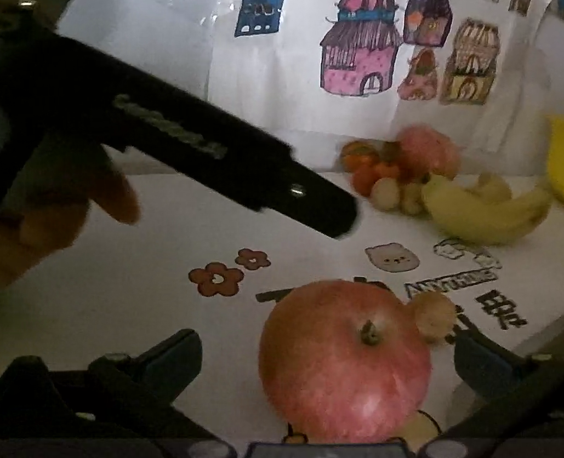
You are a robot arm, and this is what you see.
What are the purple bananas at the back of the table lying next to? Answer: The bananas are yellow, not purple, and they're lying next to some small round brownish fruits.
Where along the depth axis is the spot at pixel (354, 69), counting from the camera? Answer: 34.7 cm.
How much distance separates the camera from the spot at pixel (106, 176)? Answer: 15.0 cm.
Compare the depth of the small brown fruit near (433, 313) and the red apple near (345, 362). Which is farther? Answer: The small brown fruit.
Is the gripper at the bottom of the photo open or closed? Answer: It's open
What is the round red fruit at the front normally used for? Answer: Eating
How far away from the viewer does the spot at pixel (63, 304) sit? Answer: 19.9 cm.
